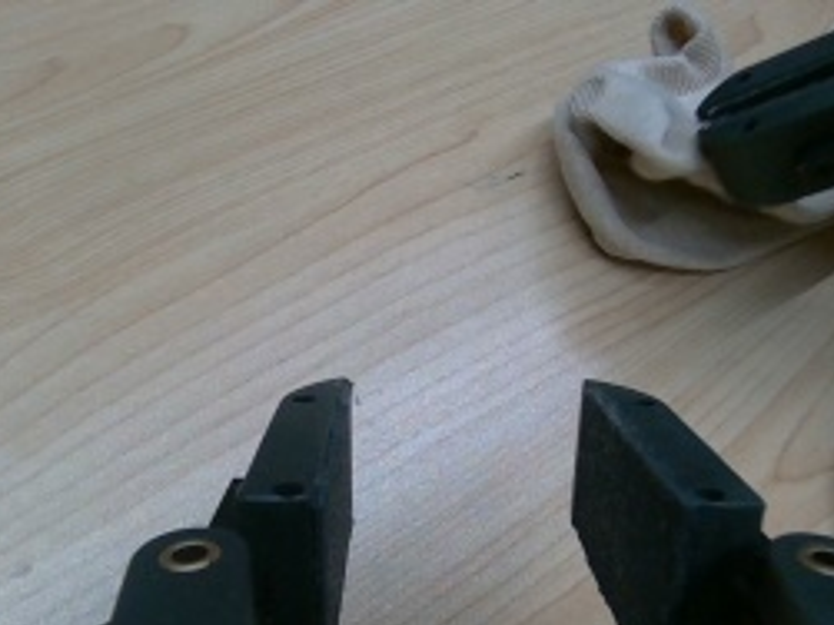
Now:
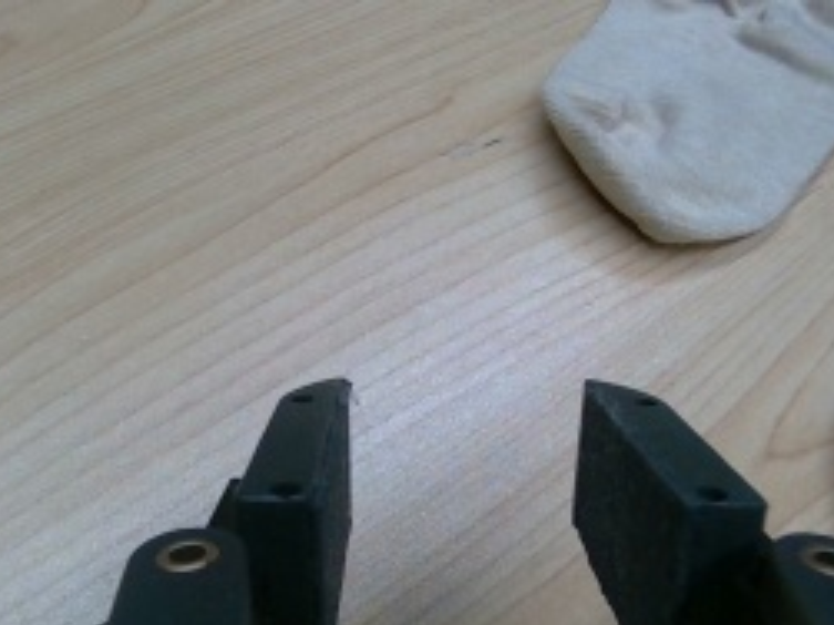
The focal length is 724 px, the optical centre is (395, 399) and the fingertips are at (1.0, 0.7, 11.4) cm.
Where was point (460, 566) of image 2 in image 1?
[486, 575]
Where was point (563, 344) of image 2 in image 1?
[582, 368]
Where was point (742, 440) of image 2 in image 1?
[751, 463]
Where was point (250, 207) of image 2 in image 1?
[286, 230]
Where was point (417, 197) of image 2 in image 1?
[443, 226]
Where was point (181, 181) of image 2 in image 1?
[220, 204]
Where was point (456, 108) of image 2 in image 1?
[481, 141]
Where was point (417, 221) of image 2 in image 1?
[444, 248]
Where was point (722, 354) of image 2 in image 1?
[733, 381]
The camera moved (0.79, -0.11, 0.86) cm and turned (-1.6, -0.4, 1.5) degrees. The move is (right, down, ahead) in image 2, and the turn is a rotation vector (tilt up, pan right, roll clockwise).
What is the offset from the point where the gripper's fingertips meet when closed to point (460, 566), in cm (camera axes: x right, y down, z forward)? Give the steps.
In image 1: (486, 575)
Lens distortion: small
Corrected for the turn = (486, 575) rotated by (1.6, 0.4, -1.5) degrees = (495, 551)
Disparity in x = 495 - 460 = 35 px
Pixels from centre = 495 - 395 = 100 px
Depth = (focal length · move right - pixels from centre · move ahead) / disparity = (724 · 0.79 - 100 · 0.86) / 35 = (571.96 - 86) / 35 = 485.96 / 35 = 13.9 cm
Right of the camera = (x - centre x) · depth / focal length = (460 - 395) · 13.9 / 724 = 1.2 cm
Down from the camera = (y - centre y) · depth / focal length = (566 - 399) · 13.9 / 724 = 3.2 cm
From the fingertips = (right, down, depth) - fingertips = (1.2, 3.2, 13.9) - (1.0, 0.7, 11.4) = (0.2, 2.5, 2.5) cm
Between the fingers? no
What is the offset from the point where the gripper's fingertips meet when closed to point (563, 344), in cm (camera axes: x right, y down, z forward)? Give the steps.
In image 1: (582, 368)
Lens distortion: small
Corrected for the turn = (582, 368) rotated by (1.6, 0.4, -1.5) degrees = (587, 343)
Disparity in x = 587 - 563 = 24 px
Pixels from centre = 587 - 395 = 192 px
Depth = (focal length · move right - pixels from centre · move ahead) / disparity = (724 · 0.79 - 192 · 0.86) / 24 = (571.96 - 165.12) / 24 = 406.84 / 24 = 17.0 cm
Right of the camera = (x - centre x) · depth / focal length = (563 - 395) · 17.0 / 724 = 3.9 cm
Down from the camera = (y - centre y) · depth / focal length = (344 - 399) · 17.0 / 724 = -1.3 cm
From the fingertips = (right, down, depth) - fingertips = (3.9, -1.3, 17.0) - (1.0, 0.7, 11.4) = (2.9, -2.0, 5.6) cm
Between the fingers? no
